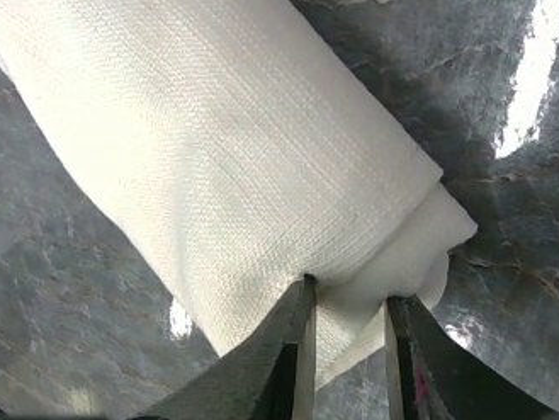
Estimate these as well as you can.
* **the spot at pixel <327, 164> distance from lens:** 5.1 in
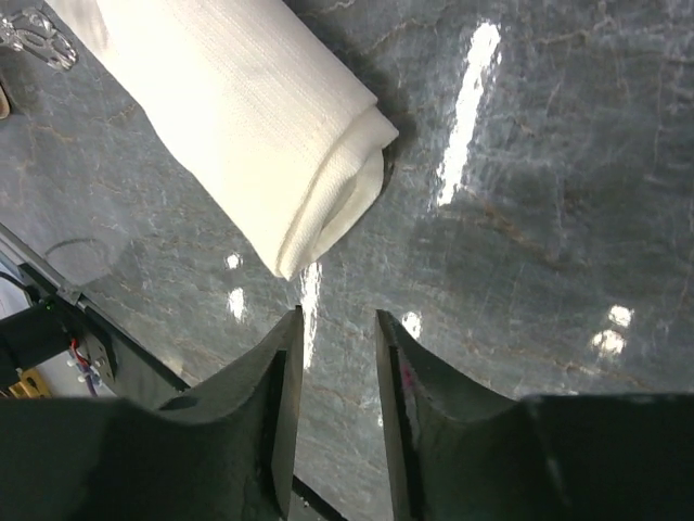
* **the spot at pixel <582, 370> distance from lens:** 5.7 in
